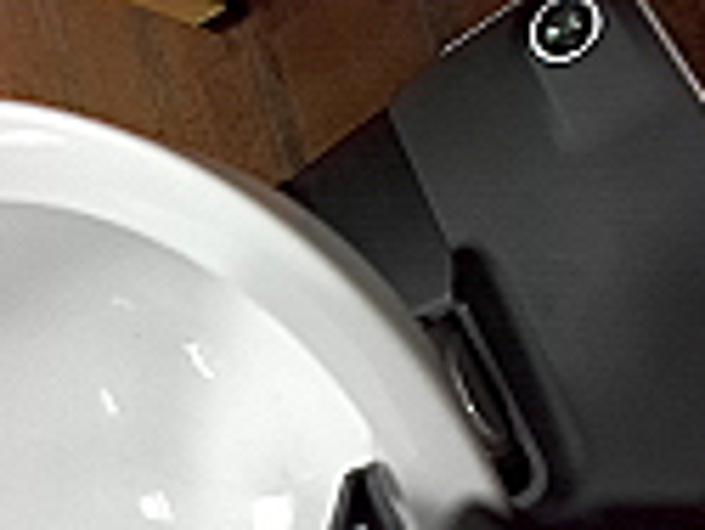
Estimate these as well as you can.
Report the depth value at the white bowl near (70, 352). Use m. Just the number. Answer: 0.159
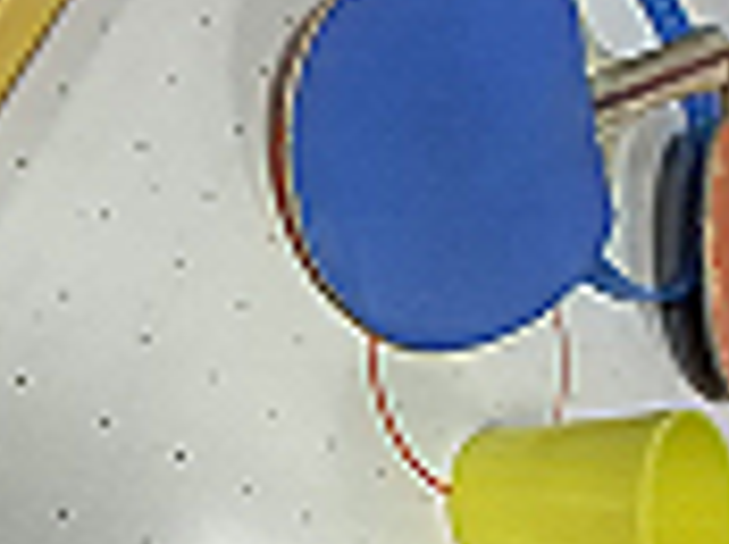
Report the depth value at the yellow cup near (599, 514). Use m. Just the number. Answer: 0.245
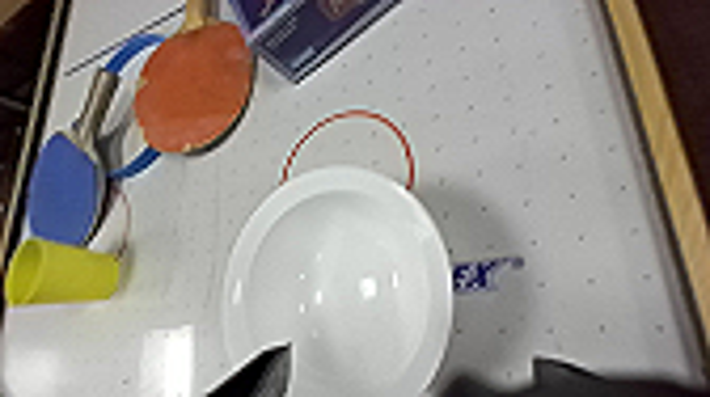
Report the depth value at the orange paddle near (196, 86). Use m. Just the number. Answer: 0.414
